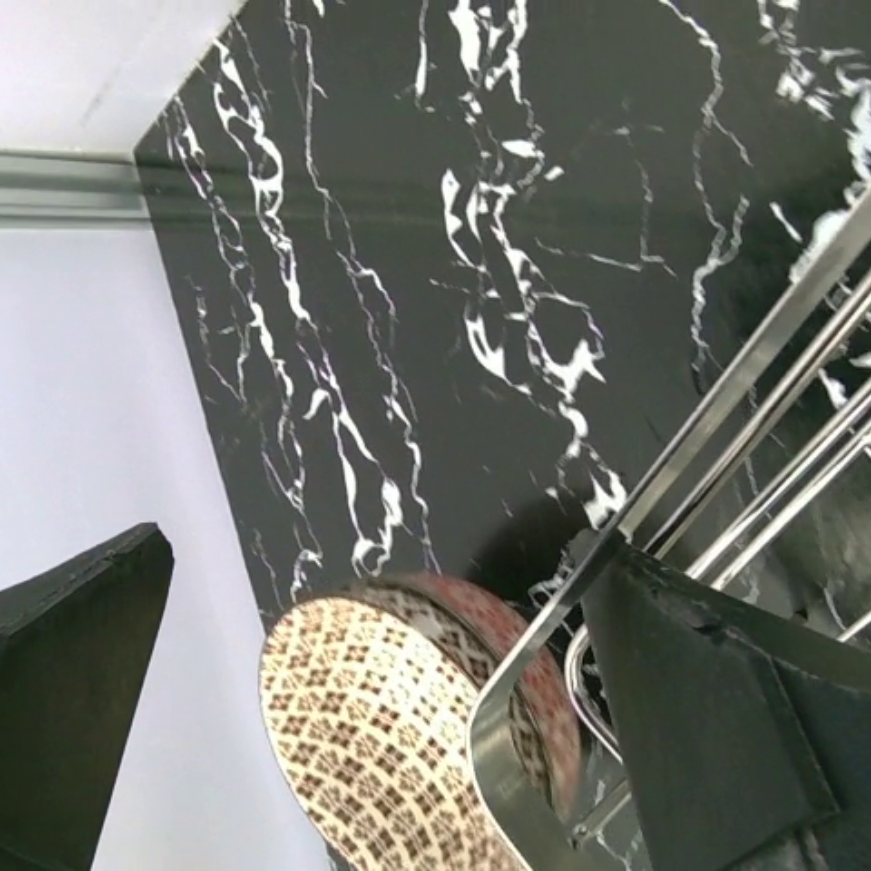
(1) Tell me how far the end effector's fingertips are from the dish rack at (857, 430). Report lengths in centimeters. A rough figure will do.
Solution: 13
